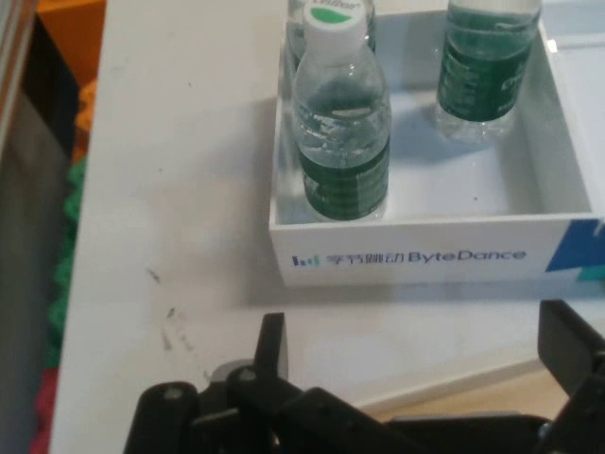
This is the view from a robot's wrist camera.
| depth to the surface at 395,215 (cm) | 43.5 |
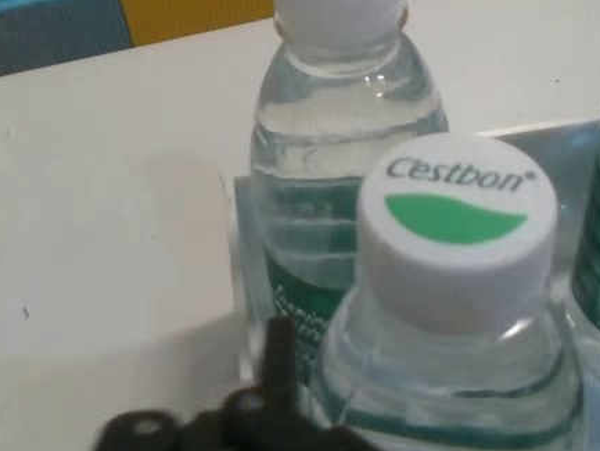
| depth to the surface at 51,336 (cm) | 35.8 |
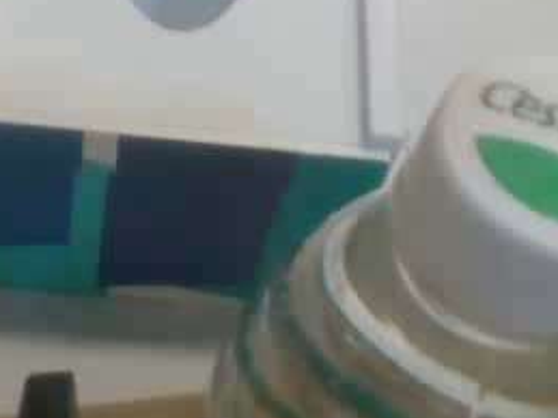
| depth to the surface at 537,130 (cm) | 17.3 |
